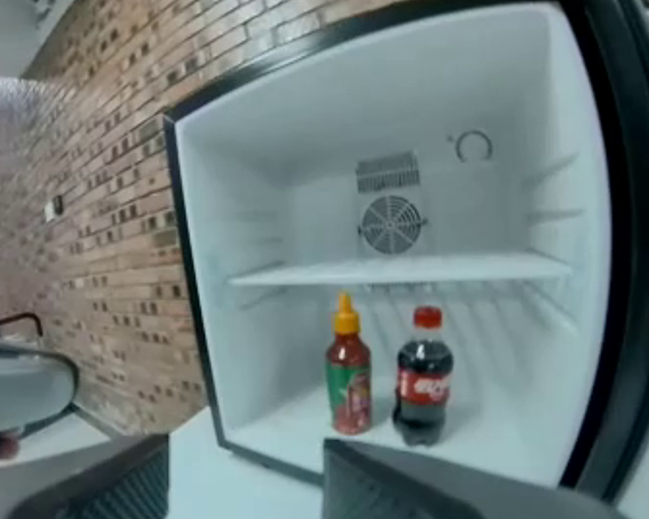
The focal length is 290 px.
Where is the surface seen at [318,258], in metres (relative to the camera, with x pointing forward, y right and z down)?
(0.482, -0.009, -0.002)

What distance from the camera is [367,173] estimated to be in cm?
44.0

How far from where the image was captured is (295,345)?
486 mm

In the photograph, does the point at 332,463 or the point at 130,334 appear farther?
the point at 130,334

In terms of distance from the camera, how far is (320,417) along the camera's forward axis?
38.3 centimetres

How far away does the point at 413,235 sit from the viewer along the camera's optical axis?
1.377ft

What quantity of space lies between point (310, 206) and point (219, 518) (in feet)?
1.514

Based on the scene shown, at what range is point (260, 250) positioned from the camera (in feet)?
1.384

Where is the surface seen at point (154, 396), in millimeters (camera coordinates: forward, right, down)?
(1040, -726, 598)

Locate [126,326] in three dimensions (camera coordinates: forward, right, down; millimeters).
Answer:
(1036, -835, 275)

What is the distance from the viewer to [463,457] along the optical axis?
0.285 m

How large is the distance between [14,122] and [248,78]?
95.94 inches

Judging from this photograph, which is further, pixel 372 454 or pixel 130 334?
pixel 130 334

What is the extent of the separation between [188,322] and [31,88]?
1883 mm

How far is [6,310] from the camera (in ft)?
6.631

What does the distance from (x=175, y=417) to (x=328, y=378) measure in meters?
1.037

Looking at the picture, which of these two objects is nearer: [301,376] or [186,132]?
[186,132]

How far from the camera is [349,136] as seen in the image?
419 mm

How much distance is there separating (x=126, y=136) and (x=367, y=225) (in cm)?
96.0

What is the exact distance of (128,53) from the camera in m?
0.819

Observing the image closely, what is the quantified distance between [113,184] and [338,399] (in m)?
1.126

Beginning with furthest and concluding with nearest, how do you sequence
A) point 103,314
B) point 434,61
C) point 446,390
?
point 103,314 > point 446,390 > point 434,61

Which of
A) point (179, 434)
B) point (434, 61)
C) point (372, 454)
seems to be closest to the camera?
point (372, 454)
